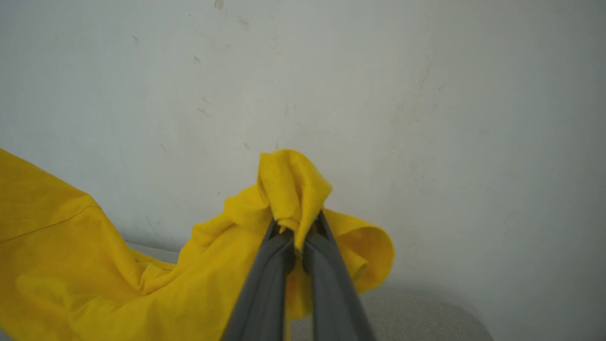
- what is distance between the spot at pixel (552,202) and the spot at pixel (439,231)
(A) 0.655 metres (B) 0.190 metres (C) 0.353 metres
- (B)
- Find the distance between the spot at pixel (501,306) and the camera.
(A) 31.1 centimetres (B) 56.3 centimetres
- (B)
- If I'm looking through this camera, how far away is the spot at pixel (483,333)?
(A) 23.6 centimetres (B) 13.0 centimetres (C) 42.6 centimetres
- (C)
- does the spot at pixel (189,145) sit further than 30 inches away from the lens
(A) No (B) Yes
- (A)
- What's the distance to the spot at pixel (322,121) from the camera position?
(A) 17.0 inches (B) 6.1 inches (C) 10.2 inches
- (A)
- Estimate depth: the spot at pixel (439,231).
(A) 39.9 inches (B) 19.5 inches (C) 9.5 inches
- (B)
